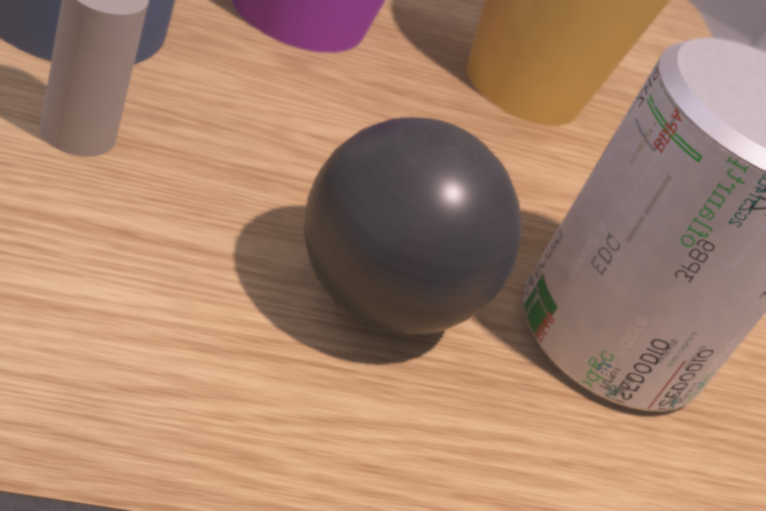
Query: Which of these is closer to the viewer: the point at (x=588, y=423) or the point at (x=692, y=113)?
Result: The point at (x=692, y=113).
Query: The ball at (x=412, y=225) is less than 70 cm from camera, true? (yes/no)
Result: Yes.
Query: The point at (x=64, y=458) — depth?
Result: Around 29.2 cm.
Query: If you measured from the camera, would the point at (x=363, y=115) or the point at (x=367, y=347) be closer?
Result: The point at (x=367, y=347).
Query: What's the camera's distance to the can at (x=664, y=236)?
Result: Around 33.6 cm.
Query: From the camera, how far is the point at (x=71, y=107)?
Result: Around 36.7 cm.
Query: Depth to the point at (x=462, y=255), please.
Result: Around 32.6 cm.
